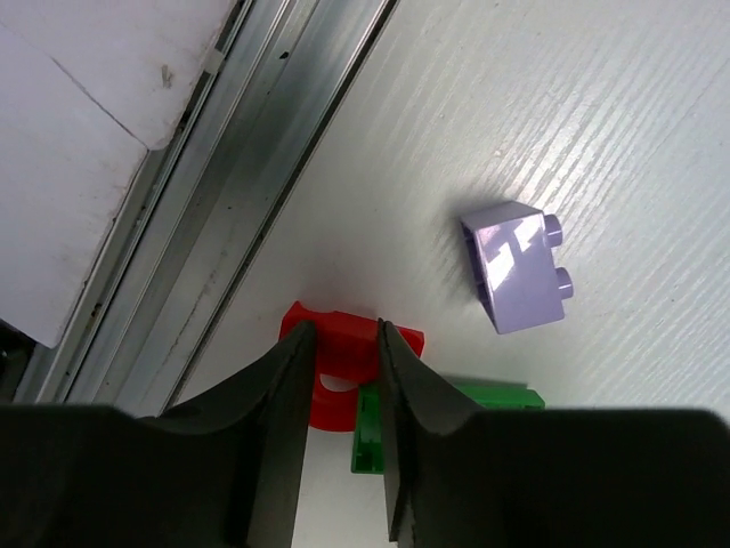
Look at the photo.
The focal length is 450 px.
Q: How far is the red brick near (x=340, y=357) from where the picture was taken?
A) 39 cm
B) 24 cm
C) 9 cm
D) 15 cm
A: D)
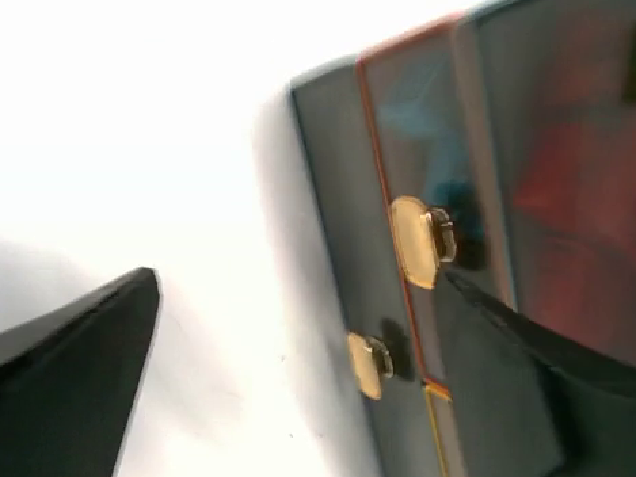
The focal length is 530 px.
Q: How far is the spot at pixel (x=35, y=178) from where the picture was taken?
A) 87 cm
B) 15 cm
C) 26 cm
D) 48 cm
A: C)
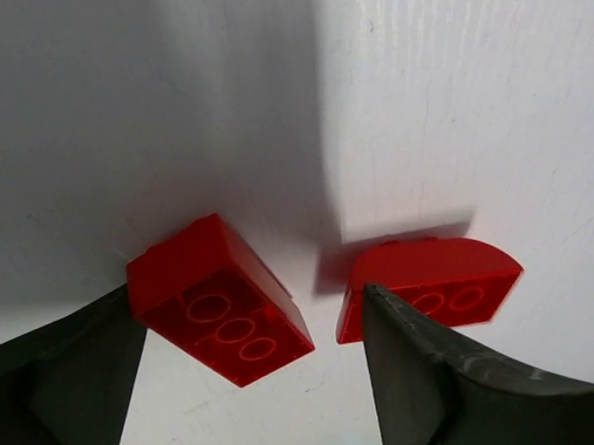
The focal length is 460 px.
Q: How far is the spot at pixel (x=196, y=36) from where the picture was taken?
A) 10 cm
B) 3 cm
C) 6 cm
D) 2 cm
A: A)
